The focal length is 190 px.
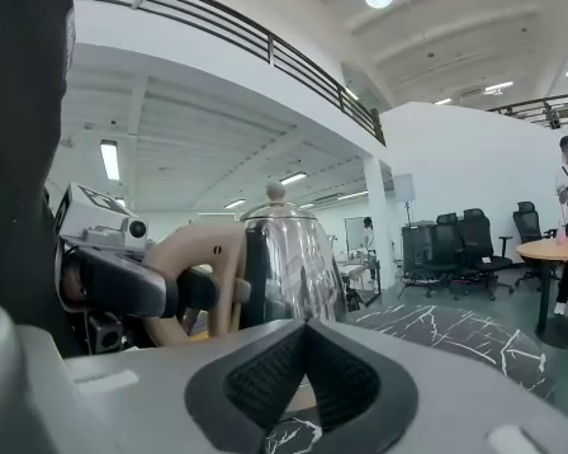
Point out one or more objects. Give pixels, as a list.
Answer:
- kettle [284,268]

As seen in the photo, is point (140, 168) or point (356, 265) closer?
point (356, 265)

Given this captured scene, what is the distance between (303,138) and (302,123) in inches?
29.63

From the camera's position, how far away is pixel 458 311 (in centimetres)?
53.3

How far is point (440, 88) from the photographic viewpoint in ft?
15.03

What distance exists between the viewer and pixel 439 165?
2871mm

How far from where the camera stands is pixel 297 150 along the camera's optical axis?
3.37 meters

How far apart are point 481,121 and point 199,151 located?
5.09 m

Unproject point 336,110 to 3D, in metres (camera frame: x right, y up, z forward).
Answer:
(0.735, 1.727, 2.503)

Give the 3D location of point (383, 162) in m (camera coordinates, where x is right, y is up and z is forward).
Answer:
(1.981, 1.312, 3.428)

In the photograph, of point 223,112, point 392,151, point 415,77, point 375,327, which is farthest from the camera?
point 415,77

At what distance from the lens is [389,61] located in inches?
164.63

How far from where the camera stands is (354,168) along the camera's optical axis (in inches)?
169.27

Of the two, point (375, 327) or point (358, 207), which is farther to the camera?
point (358, 207)

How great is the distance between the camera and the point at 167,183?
13.359 ft

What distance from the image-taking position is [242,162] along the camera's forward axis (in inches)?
143.35

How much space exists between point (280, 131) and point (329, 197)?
10.933 ft

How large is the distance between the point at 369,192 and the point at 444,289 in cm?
201.0
